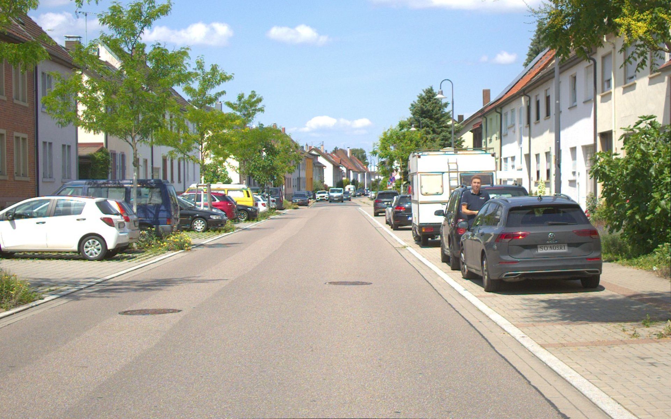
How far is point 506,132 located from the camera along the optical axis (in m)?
78.0

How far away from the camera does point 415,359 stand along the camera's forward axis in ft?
37.7

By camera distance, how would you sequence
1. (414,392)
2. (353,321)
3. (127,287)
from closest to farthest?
(414,392), (353,321), (127,287)

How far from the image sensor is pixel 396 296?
61.7ft

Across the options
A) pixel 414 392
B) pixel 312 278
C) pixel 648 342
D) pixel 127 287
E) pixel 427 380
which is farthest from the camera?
pixel 312 278

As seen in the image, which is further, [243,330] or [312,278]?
[312,278]

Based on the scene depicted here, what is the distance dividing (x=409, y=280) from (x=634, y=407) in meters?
13.4

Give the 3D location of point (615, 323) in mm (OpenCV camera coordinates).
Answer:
(3388, 1411, 14344)

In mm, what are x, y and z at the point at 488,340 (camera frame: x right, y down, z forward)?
(1688, 1469, 13073)

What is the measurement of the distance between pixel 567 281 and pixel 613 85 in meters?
26.0

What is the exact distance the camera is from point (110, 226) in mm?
27834

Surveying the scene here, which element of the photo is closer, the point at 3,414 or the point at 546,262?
the point at 3,414

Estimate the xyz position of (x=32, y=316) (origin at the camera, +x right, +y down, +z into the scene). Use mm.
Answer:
(-3963, 1452, 15784)

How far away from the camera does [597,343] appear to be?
40.8 ft

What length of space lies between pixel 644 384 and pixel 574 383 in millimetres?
568

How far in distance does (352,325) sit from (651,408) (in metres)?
6.14

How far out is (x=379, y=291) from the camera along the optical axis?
65.0 feet

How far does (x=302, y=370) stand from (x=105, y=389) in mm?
1839

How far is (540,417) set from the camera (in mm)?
8361

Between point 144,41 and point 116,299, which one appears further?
point 144,41

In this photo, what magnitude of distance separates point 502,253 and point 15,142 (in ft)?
99.0

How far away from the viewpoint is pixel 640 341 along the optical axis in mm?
12278

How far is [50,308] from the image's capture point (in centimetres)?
1691
